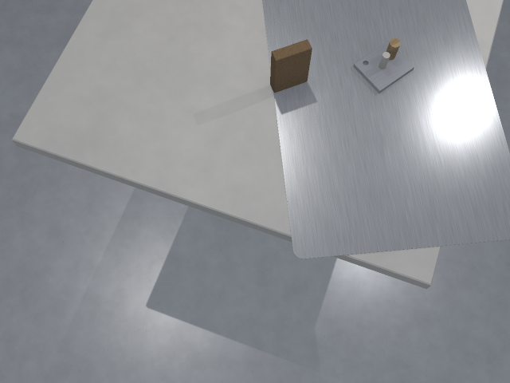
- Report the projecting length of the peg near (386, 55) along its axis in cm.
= 3.3
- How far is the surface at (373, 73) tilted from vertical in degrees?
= 90
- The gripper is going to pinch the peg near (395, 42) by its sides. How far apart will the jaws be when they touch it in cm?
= 1.8
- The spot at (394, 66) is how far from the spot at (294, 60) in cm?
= 19.1
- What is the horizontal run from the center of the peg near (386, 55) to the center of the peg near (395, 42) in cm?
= 2.6
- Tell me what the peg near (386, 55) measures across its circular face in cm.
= 1.2
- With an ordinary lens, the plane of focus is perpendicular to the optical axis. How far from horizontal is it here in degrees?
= 21
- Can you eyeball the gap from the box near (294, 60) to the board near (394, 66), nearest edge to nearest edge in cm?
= 8.5
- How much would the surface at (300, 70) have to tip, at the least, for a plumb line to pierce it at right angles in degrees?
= 90
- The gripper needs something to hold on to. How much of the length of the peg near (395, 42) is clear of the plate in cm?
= 3.6
